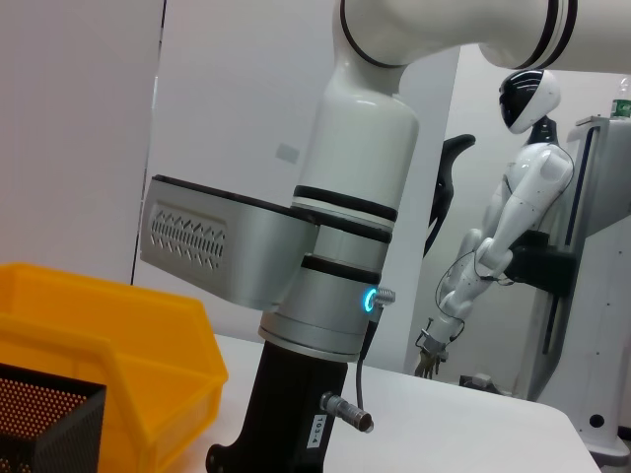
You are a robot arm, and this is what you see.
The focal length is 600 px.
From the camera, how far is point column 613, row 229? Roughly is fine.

approx. 187 cm

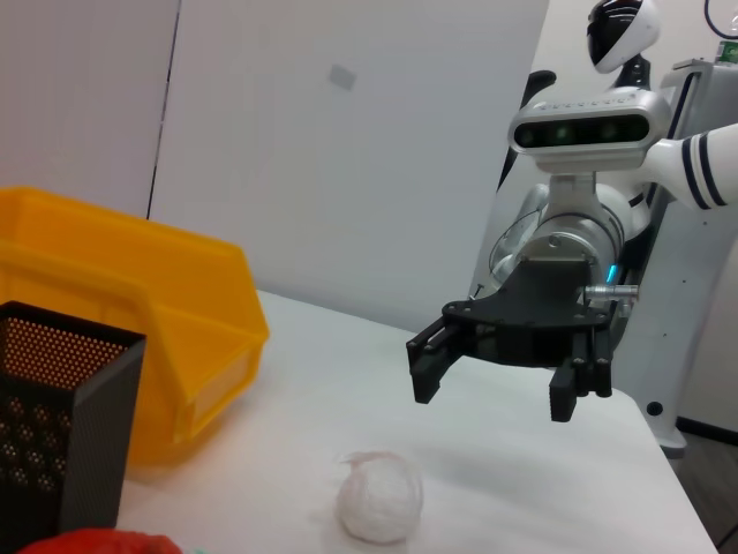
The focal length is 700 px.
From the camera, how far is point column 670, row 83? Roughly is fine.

approx. 197 cm

